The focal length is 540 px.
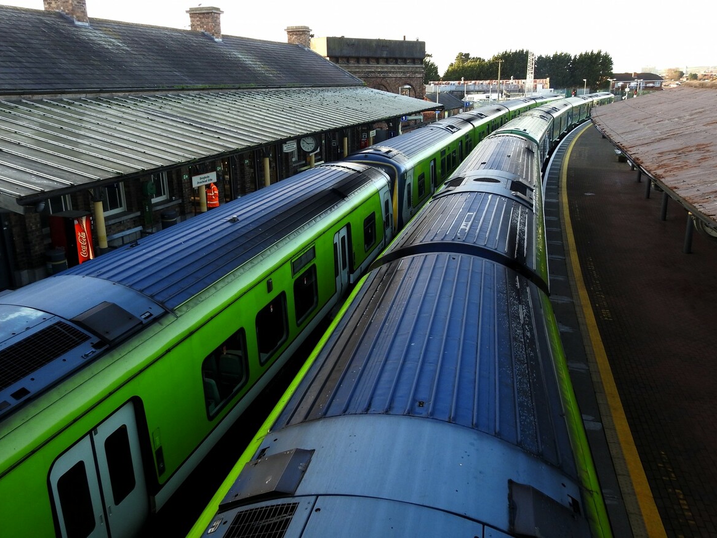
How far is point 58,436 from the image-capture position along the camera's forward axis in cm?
359

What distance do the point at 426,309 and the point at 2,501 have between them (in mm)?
3234

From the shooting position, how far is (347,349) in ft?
14.2

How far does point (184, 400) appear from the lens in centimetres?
489

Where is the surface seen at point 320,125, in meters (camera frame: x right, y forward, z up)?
(-1.20, 17.33, 4.56)

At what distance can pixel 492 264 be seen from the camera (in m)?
5.87

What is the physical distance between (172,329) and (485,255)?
3393 millimetres

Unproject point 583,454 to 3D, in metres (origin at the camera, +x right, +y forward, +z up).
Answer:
(1.48, 3.60, -1.23)

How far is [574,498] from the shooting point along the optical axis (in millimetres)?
3112

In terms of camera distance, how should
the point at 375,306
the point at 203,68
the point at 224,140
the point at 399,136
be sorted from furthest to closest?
the point at 203,68, the point at 399,136, the point at 224,140, the point at 375,306

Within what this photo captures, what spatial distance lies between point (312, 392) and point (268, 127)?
1281 cm

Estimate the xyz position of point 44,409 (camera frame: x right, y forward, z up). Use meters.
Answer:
(-2.07, 3.57, -0.93)

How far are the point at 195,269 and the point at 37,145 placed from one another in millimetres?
6063

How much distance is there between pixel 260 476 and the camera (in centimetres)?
316

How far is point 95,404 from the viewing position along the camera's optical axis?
12.8ft

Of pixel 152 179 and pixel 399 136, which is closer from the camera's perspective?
pixel 152 179

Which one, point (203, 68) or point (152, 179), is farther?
point (203, 68)

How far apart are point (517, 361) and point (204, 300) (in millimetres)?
2972

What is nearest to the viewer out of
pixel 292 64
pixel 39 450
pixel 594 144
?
pixel 39 450

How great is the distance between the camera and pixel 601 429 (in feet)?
23.6

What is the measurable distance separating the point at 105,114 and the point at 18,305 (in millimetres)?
9798

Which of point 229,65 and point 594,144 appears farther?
point 594,144

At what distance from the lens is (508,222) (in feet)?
24.4
